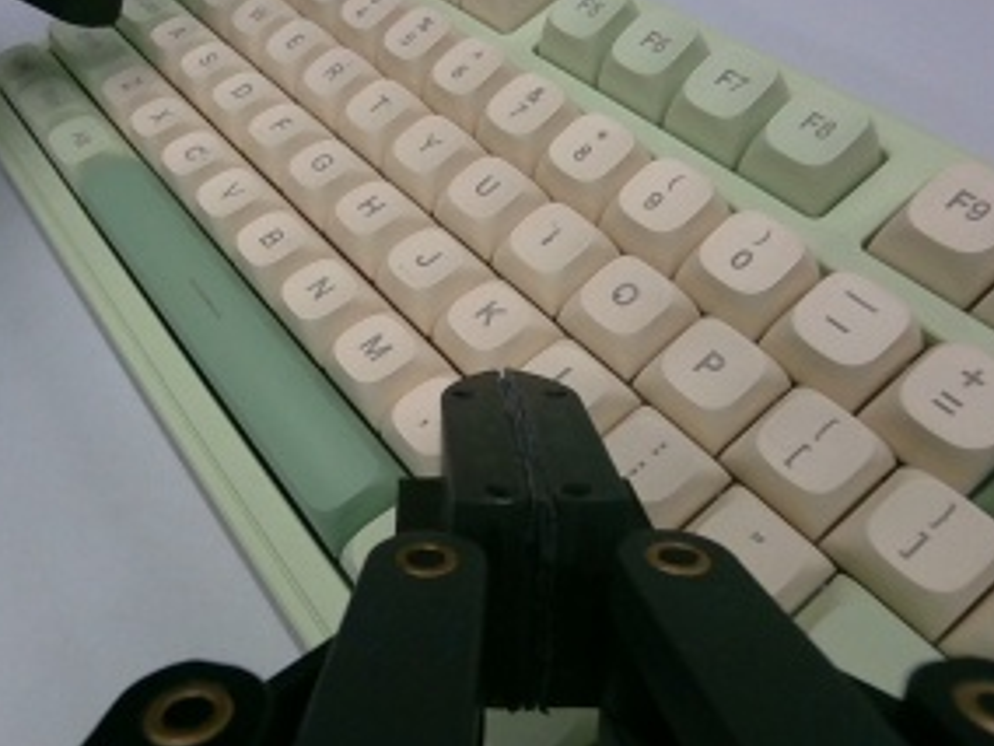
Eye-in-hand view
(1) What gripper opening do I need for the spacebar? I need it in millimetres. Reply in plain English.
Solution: Close to 17 millimetres.
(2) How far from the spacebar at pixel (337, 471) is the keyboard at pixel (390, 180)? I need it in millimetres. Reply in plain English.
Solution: 71 millimetres or so.
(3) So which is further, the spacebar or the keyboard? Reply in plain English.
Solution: The keyboard is more distant.
